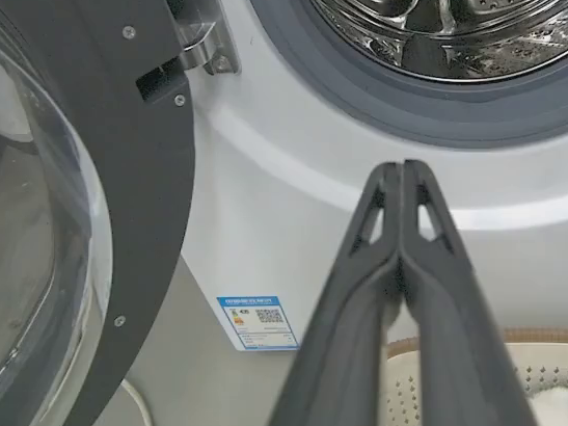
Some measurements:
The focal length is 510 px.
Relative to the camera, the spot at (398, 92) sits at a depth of 42.3 centimetres.
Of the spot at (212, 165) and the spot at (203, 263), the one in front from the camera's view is the spot at (212, 165).
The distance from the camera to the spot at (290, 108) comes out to 41.5 centimetres.
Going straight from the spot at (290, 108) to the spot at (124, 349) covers 20.9 centimetres.
